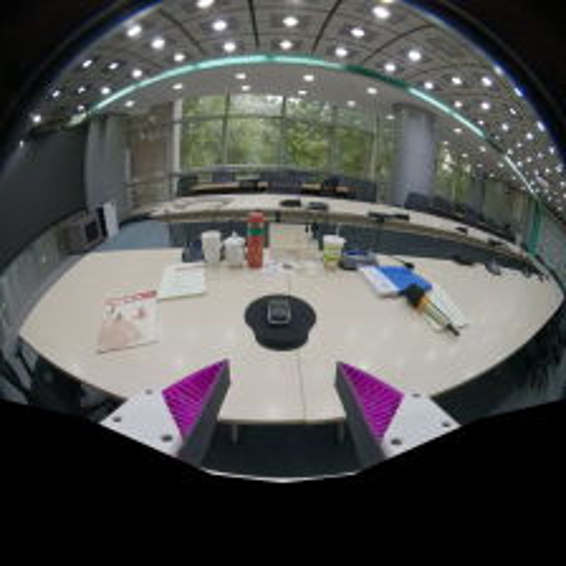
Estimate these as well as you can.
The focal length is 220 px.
[request] At what distance from the camera does the spot at pixel x=309, y=337 appear? Tell me briefly.
[reply] Looks like 58 cm.
[request] Could you tell me how far apart the spot at pixel x=438, y=253 and the spot at pixel x=309, y=337 really are? Tell me briefly.
[reply] About 313 cm, straight-line.
[request] If I'm looking through this camera, how far away is the spot at pixel x=281, y=218? Tell me briefly.
[reply] That's 198 cm.
[request] What depth does the camera see the spot at pixel x=423, y=137 at? Tell me briefly.
[reply] I'd say 297 cm.
